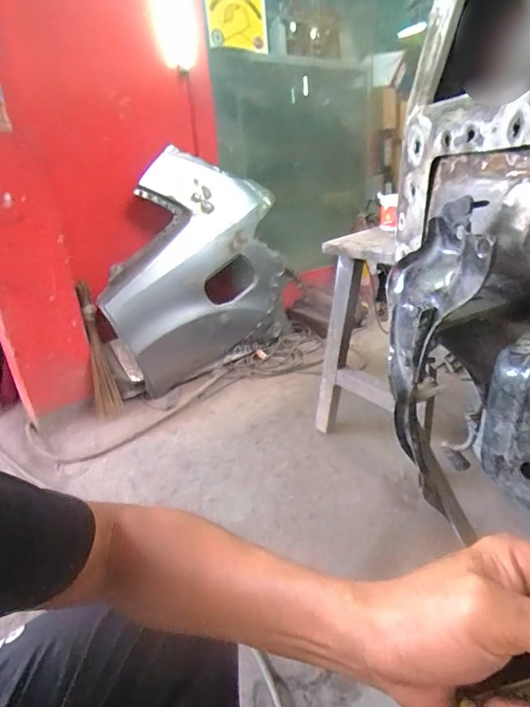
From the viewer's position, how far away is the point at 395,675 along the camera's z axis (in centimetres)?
20.4

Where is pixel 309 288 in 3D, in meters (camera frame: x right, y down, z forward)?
(0.234, -0.339, 2.220)

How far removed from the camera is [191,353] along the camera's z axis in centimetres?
175.6

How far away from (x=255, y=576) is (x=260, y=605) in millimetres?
17

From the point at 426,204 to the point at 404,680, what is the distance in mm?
383

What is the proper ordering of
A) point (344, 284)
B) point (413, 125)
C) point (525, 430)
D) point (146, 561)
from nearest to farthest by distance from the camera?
point (525, 430) → point (146, 561) → point (413, 125) → point (344, 284)

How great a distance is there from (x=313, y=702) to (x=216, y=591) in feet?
2.013

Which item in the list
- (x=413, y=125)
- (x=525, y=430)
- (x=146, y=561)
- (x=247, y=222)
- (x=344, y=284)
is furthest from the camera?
(x=247, y=222)

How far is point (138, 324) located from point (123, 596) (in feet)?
4.547

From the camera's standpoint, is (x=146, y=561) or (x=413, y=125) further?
(x=413, y=125)

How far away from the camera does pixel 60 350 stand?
150.8 cm

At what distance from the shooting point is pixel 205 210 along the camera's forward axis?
5.407 feet

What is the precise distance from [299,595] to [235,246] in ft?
4.845

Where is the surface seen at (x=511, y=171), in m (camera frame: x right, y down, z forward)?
(0.181, -0.134, 0.312)

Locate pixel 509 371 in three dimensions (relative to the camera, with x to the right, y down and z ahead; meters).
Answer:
(0.160, 0.012, 0.277)

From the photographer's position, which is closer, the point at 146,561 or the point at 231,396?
the point at 146,561

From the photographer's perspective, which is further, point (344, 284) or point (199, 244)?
point (199, 244)

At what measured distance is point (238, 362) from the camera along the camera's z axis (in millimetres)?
1750

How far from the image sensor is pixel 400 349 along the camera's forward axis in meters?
0.357

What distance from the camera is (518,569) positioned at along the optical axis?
0.204 m

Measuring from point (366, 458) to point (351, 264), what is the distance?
557 millimetres

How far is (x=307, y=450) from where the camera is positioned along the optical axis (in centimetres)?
127.3

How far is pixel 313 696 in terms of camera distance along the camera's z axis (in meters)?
0.719
